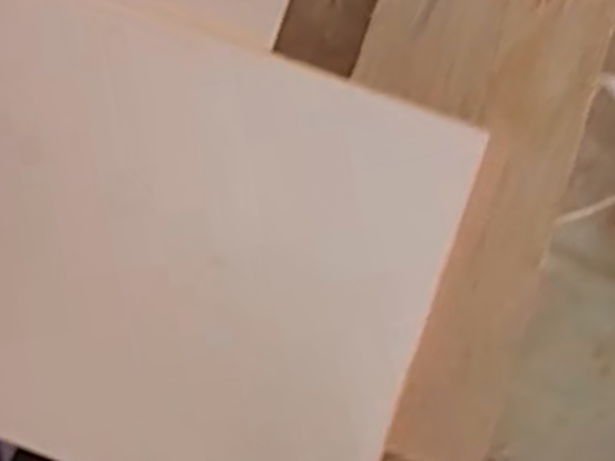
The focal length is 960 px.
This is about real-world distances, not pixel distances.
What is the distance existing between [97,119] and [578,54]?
10.84 inches

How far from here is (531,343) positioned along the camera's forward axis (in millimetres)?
538

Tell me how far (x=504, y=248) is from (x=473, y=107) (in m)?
0.080

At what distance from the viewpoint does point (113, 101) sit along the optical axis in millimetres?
521

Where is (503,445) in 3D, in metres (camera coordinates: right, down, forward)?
(0.106, 0.117, 0.526)

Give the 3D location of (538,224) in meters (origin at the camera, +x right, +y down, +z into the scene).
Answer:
(0.127, -0.003, 0.542)

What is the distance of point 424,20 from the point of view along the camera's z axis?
56.5 centimetres

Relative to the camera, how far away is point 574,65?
561 mm

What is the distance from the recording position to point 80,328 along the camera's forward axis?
496mm

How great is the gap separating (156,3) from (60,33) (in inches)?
2.20

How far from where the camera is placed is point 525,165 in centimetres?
53.8

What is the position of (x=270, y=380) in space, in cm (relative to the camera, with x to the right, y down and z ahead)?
(-2.0, 7.8, 49.7)

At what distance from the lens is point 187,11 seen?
1.754ft

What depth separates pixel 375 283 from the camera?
504 millimetres

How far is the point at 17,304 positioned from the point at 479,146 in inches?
10.15

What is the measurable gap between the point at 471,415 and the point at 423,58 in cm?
20.2

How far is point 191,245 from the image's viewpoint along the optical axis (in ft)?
1.681

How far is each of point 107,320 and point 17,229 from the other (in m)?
0.070
